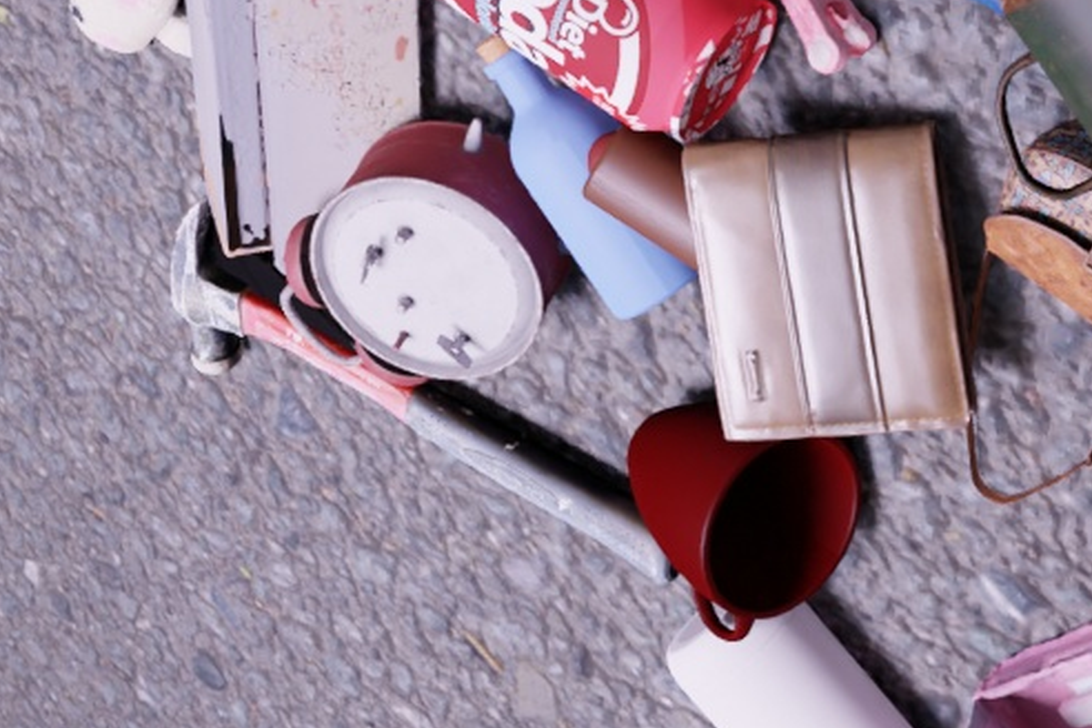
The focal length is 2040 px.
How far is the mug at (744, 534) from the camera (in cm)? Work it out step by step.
Opposite edges: (712, 402), (714, 635)
Real span ≈ 10.2 cm
Span in pixels = √((714 − 712)² + (635 − 402)²) = 233 px
Depth = focal length × real span ÷ span in pixels = 2040 × 10.2 ÷ 233 = 89.3 cm
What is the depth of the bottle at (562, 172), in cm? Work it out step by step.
Opposite edges: (496, 36), (640, 316)
Real span ≈ 13.3 cm
Span in pixels = √((640 − 496)² + (316 − 36)²) = 315 px
Depth = focal length × real span ÷ span in pixels = 2040 × 13.3 ÷ 315 = 86.1 cm
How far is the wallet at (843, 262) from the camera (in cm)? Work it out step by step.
Opposite edges: (811, 133), (847, 437)
Real span ≈ 11.7 cm
Span in pixels = √((847 − 811)² + (437 − 133)²) = 306 px
Depth = focal length × real span ÷ span in pixels = 2040 × 11.7 ÷ 306 = 78.0 cm
